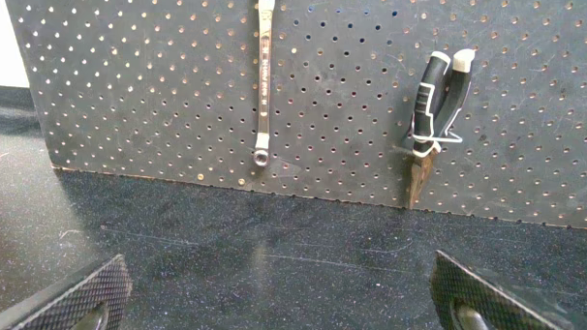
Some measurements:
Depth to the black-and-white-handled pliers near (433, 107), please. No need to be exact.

29 cm

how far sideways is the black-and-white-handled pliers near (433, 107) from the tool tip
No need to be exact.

right 14 cm

